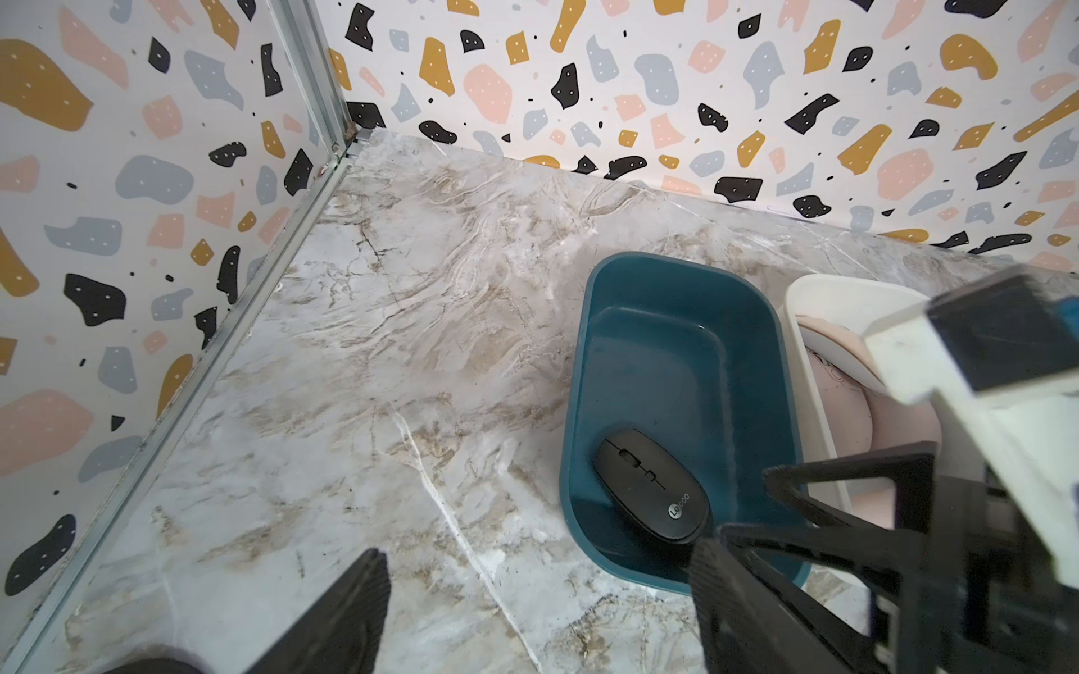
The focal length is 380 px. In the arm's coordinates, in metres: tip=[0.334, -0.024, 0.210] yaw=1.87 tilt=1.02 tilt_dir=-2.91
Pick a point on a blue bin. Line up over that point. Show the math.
Blue bin: at (680, 368)
Spot straight below the gripper: (503, 585)
Error right in the picture: about 0.159 m
Error up in the picture: about 0.163 m
Picture right, in the arm's axes = (cos(yaw), sin(yaw)) = (cos(1.87), sin(1.87)) = (-0.295, 0.956)
Picture up, in the arm's axes = (-sin(yaw), cos(yaw)) = (-0.956, -0.295)
Move = error right * picture right + error up * picture up = 0.159 * (-0.295, 0.956) + 0.163 * (-0.956, -0.295) = (-0.203, 0.104) m
Target = tip + move = (0.334, -0.024) + (-0.203, 0.104) = (0.131, 0.080) m
Length of the move = sqrt((-0.203)^2 + 0.104^2) = 0.228 m
Lined up to begin with (within 0.02 m)? 0.228 >= 0.02, so no
